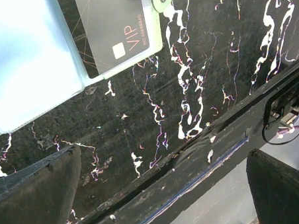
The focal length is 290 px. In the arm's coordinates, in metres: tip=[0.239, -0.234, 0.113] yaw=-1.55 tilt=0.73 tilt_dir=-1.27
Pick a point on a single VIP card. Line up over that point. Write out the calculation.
Single VIP card: pixel (106, 9)
Going straight down, the gripper lands at: (81, 81)
Error right in the picture ≈ 0.026 m
Error up in the picture ≈ 0.045 m
Picture right, in the arm's axes = (cos(yaw), sin(yaw)) = (cos(-1.55), sin(-1.55)) = (0.021, -1.000)
Picture up, in the arm's axes = (-sin(yaw), cos(yaw)) = (1.000, 0.021)
Move = error right × picture right + error up × picture up = 0.026 × (0.021, -1.000) + 0.045 × (1.000, 0.021) = (0.046, -0.025) m
New position = tip + move = (0.239, -0.234) + (0.046, -0.025) = (0.285, -0.259) m
Distance to move = √(0.046² + (-0.025)²) = 0.052 m
Lined up already (within 0.02 m)? 0.052 ≥ 0.02, so no
